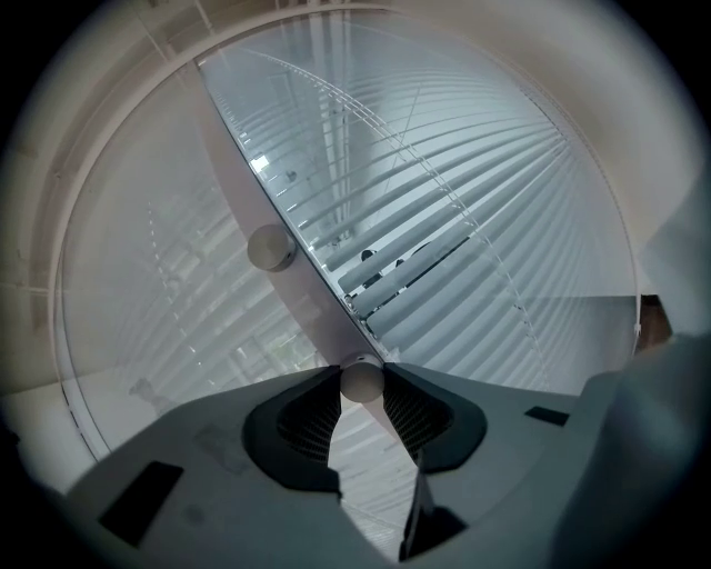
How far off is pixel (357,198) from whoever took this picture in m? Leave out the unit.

0.138

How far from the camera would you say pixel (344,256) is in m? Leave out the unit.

0.132

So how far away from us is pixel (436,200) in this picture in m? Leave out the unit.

0.147

